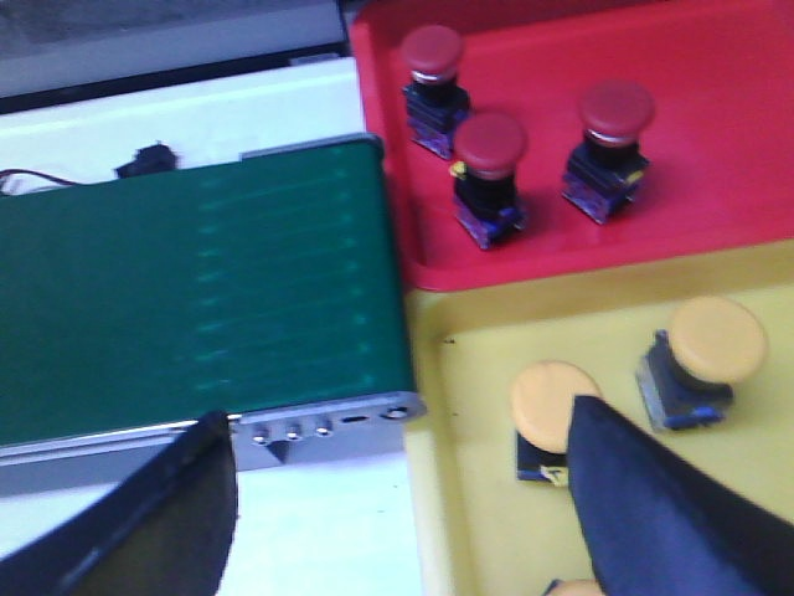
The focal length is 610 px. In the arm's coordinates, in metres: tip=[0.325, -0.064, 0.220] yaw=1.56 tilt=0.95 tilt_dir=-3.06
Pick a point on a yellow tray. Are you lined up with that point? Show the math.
Yellow tray: pixel (500, 534)
Spot straight below the gripper: (462, 587)
Offset right in the image ≈ 0.019 m
Offset up in the image ≈ 0.024 m
Image right, in the arm's axes = (cos(yaw), sin(yaw)) = (cos(1.56), sin(1.56)) = (0.011, 1.000)
Image up, in the arm's axes = (-sin(yaw), cos(yaw)) = (-1.000, 0.011)
Move = offset right × image right + offset up × image up = 0.019 × (0.011, 1.000) + 0.024 × (-1.000, 0.011) = (-0.024, 0.019) m
New position = tip + move = (0.325, -0.064) + (-0.024, 0.019) = (0.301, -0.045) m
Length of the move = √((-0.024)² + 0.019²) = 0.031 m
Lined up (within 0.02 m)? 0.031 ≥ 0.02, so no
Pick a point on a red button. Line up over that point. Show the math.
Red button: pixel (431, 49)
Spot straight below the gripper: (462, 587)
Offset right in the image ≈ 0.004 m
Offset up in the image ≈ 0.273 m
Image right, in the arm's axes = (cos(yaw), sin(yaw)) = (cos(1.56), sin(1.56)) = (0.011, 1.000)
Image up, in the arm's axes = (-sin(yaw), cos(yaw)) = (-1.000, 0.011)
Move = offset right × image right + offset up × image up = 0.004 × (0.011, 1.000) + 0.273 × (-1.000, 0.011) = (-0.273, 0.007) m
New position = tip + move = (0.325, -0.064) + (-0.273, 0.007) = (0.052, -0.057) m
Length of the move = √((-0.273)² + 0.007²) = 0.273 m
Lined up to begin with (within 0.02 m)? 0.273 ≥ 0.02, so no
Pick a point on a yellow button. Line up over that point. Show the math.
Yellow button: pixel (717, 338)
Spot straight below the gripper: (462, 587)
Offset right in the image ≈ 0.113 m
Offset up in the image ≈ 0.082 m
Image right, in the arm's axes = (cos(yaw), sin(yaw)) = (cos(1.56), sin(1.56)) = (0.011, 1.000)
Image up, in the arm's axes = (-sin(yaw), cos(yaw)) = (-1.000, 0.011)
Move = offset right × image right + offset up × image up = 0.113 × (0.011, 1.000) + 0.082 × (-1.000, 0.011) = (-0.081, 0.114) m
New position = tip + move = (0.325, -0.064) + (-0.081, 0.114) = (0.244, 0.050) m
Length of the move = √((-0.081)² + 0.114²) = 0.140 m
Lined up to begin with (within 0.02 m)? 0.140 ≥ 0.02, so no
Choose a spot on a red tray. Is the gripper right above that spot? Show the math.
Red tray: pixel (712, 58)
Spot straight below the gripper: (462, 587)
Offset right in the image ≈ 0.196 m
Offset up in the image ≈ 0.330 m
Image right, in the arm's axes = (cos(yaw), sin(yaw)) = (cos(1.56), sin(1.56)) = (0.011, 1.000)
Image up, in the arm's axes = (-sin(yaw), cos(yaw)) = (-1.000, 0.011)
Move = offset right × image right + offset up × image up = 0.196 × (0.011, 1.000) + 0.330 × (-1.000, 0.011) = (-0.328, 0.200) m
New position = tip + move = (0.325, -0.064) + (-0.328, 0.200) = (-0.003, 0.136) m
Length of the move = √((-0.328)² + 0.200²) = 0.384 m
Lined up (within 0.02 m)? 0.384 ≥ 0.02, so no
